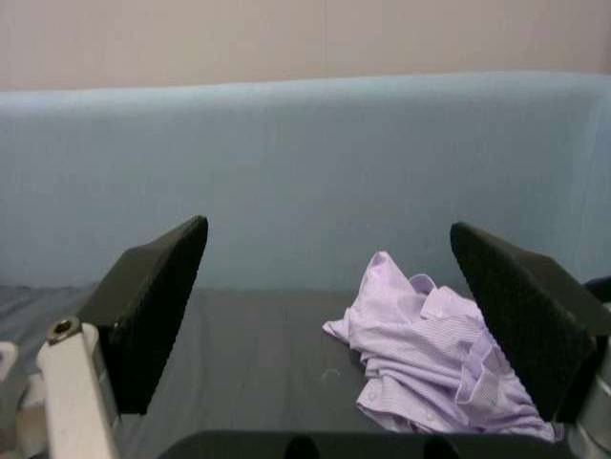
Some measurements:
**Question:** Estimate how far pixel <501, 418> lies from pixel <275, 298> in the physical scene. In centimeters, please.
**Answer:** 46.6

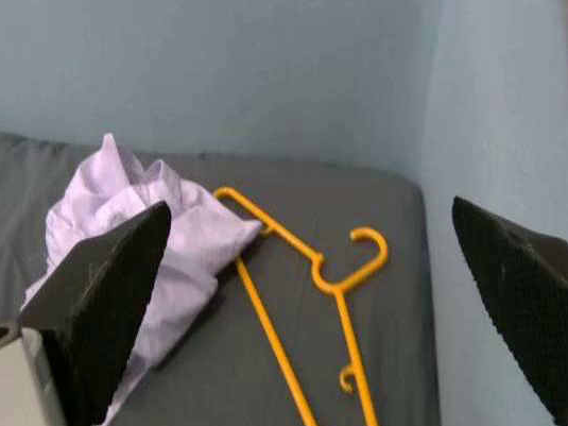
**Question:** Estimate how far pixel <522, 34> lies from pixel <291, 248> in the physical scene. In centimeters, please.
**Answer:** 33.9

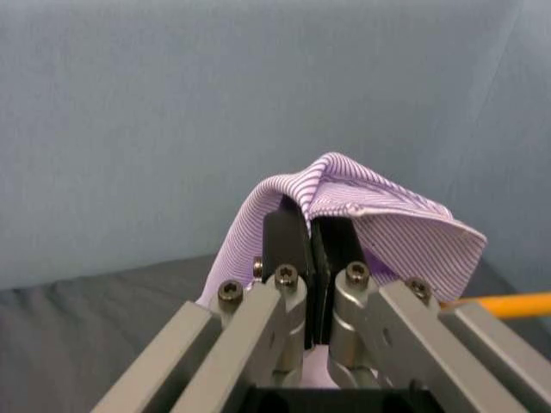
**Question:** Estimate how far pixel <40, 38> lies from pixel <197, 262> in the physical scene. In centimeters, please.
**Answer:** 35.6

